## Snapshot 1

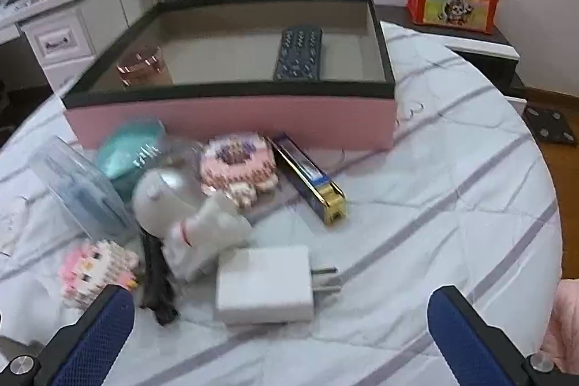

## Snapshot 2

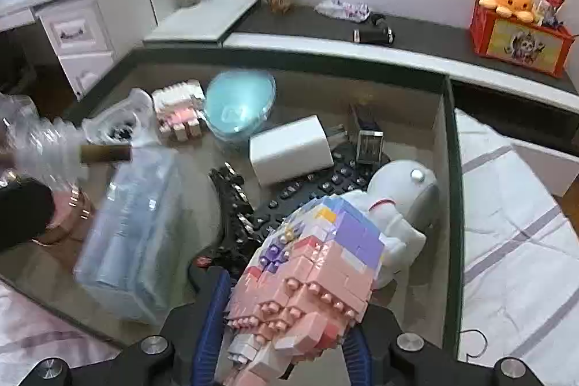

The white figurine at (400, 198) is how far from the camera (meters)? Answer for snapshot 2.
0.171 m
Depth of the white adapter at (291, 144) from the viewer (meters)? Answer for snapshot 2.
0.218 m
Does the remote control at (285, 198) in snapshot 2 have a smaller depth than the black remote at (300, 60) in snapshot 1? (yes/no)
yes
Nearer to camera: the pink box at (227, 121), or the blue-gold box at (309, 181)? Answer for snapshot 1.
the blue-gold box
